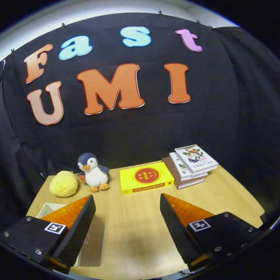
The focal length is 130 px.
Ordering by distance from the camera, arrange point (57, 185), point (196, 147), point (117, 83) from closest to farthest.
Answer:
point (57, 185)
point (117, 83)
point (196, 147)

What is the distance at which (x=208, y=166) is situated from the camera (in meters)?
0.546

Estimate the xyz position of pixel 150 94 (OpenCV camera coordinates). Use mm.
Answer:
(65, -301, 706)

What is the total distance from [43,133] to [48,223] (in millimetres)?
943

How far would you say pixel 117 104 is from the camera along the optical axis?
70.4 centimetres

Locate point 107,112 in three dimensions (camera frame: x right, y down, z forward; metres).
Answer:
(-0.191, -0.185, 0.722)

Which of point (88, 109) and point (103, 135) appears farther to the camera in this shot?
point (103, 135)

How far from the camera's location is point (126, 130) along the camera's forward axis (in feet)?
2.557

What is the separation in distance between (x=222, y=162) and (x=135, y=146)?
2.613 feet

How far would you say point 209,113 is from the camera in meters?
0.795

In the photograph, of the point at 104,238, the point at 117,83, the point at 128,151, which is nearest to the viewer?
the point at 104,238

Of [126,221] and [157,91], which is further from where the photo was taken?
[157,91]

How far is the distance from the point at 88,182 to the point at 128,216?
28.5 cm

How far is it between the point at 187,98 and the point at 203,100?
0.134 metres

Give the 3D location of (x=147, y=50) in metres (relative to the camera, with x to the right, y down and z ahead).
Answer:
(0.065, -0.609, 0.584)

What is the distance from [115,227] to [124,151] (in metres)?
0.551

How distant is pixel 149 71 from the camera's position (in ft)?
2.113

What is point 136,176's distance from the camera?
631 millimetres

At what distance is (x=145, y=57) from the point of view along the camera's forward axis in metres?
0.601

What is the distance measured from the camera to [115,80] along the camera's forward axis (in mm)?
637

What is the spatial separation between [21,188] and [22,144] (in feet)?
1.456

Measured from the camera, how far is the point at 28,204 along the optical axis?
26.14 inches

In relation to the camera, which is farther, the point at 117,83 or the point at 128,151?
the point at 128,151
